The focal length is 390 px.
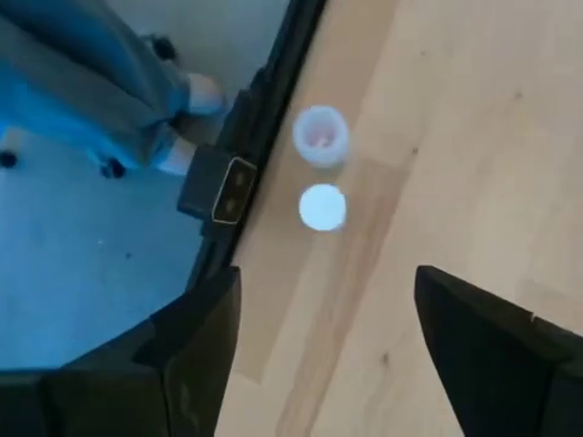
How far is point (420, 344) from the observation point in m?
0.27

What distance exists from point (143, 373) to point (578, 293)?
0.29m

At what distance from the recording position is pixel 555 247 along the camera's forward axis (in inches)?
9.92

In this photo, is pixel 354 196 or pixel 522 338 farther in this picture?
pixel 354 196

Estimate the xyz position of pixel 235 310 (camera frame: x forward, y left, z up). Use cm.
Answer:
(8.8, 1.3, -2.1)

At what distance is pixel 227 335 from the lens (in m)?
0.08

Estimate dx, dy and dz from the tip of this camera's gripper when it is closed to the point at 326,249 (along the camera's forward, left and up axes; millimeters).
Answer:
(174, -13, -4)

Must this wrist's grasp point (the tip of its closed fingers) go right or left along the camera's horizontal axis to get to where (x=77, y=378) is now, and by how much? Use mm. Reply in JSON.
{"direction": "left", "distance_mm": 32}

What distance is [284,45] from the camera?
288mm

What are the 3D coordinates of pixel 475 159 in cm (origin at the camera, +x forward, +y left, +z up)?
(26.3, -12.5, 4.0)

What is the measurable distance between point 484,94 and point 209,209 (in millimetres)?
199

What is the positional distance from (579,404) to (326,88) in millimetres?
262

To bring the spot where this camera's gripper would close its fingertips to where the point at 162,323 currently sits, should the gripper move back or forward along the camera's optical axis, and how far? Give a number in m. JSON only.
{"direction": "back", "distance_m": 0.038}

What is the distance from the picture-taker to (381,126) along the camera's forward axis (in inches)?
10.90

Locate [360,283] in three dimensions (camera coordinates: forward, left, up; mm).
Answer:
(278, -49, -46)

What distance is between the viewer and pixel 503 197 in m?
0.26

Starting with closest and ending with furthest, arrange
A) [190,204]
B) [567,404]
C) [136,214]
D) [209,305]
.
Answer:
[567,404], [209,305], [190,204], [136,214]

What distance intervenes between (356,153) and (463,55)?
0.10m

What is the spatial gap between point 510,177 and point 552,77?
0.235ft

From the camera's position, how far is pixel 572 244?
250 millimetres

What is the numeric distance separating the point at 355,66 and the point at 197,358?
0.26 meters

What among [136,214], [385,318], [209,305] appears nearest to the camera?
[209,305]

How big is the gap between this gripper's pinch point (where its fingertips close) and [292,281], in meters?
0.18

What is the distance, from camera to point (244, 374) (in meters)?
0.29

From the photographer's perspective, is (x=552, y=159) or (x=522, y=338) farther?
(x=552, y=159)

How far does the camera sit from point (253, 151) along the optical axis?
0.922 feet
